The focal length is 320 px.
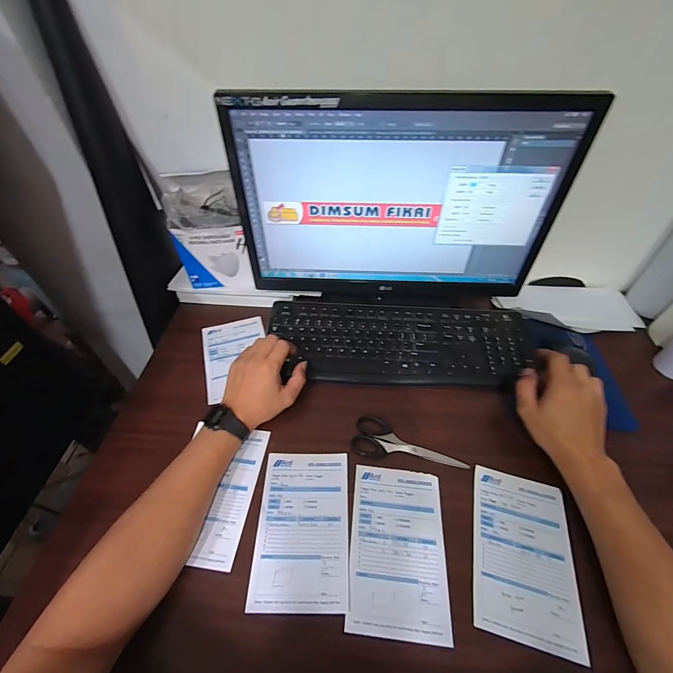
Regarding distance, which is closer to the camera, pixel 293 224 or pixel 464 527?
pixel 464 527

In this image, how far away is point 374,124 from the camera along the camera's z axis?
37.5 cm

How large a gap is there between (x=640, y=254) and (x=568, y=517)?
0.509 meters

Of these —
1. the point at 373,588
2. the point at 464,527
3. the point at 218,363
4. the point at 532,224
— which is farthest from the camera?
the point at 218,363

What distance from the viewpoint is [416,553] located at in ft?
1.195

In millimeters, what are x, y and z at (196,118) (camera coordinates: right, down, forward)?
(-228, -355, 527)

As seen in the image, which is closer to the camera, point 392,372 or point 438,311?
point 392,372

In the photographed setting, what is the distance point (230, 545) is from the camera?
369 millimetres

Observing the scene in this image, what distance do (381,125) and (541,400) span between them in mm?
392

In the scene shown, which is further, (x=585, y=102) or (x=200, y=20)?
(x=200, y=20)

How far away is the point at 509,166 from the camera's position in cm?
40.0

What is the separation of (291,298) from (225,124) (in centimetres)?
29.1

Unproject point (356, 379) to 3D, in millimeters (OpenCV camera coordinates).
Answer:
(31, 67, 507)

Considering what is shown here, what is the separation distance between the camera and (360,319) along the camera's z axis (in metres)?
0.565

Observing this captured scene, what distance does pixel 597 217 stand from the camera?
0.599 metres

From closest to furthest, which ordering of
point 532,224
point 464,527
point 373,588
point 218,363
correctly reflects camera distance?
point 373,588
point 464,527
point 532,224
point 218,363

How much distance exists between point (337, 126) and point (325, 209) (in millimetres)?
101

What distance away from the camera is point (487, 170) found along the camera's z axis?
402mm

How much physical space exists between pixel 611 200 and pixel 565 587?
605 millimetres

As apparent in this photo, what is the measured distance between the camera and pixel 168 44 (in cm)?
46.1

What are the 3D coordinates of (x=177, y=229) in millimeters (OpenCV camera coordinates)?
(-251, -168, 509)

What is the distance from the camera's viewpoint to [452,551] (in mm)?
365

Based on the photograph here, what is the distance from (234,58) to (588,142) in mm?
516
